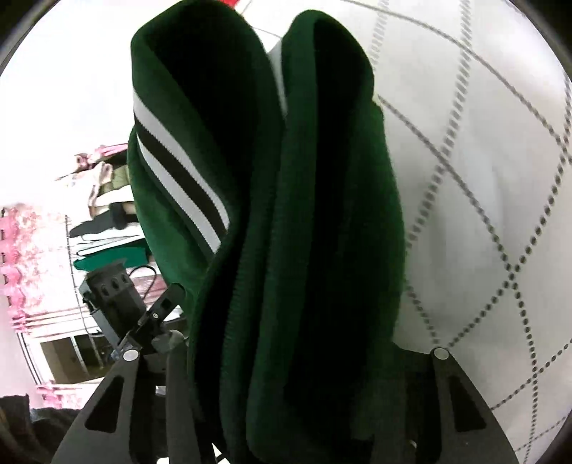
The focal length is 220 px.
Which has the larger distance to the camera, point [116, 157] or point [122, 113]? point [116, 157]
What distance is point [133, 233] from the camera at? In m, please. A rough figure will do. 1.3 m
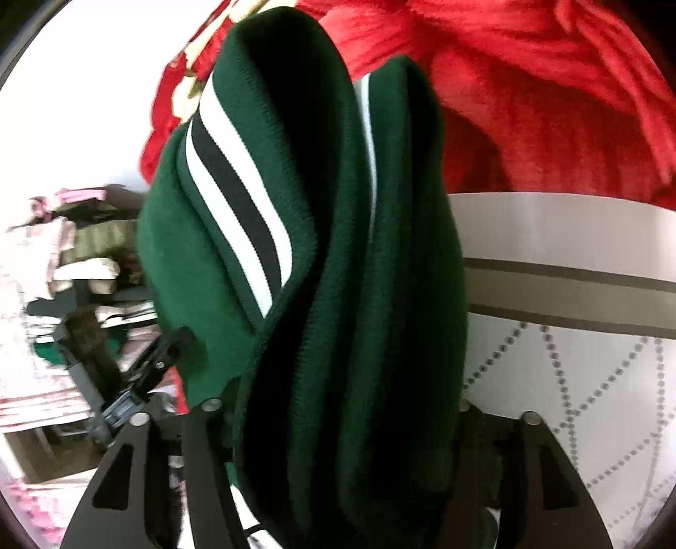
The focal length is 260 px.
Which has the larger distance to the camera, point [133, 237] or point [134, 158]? point [133, 237]
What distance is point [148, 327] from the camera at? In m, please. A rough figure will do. 1.3 m
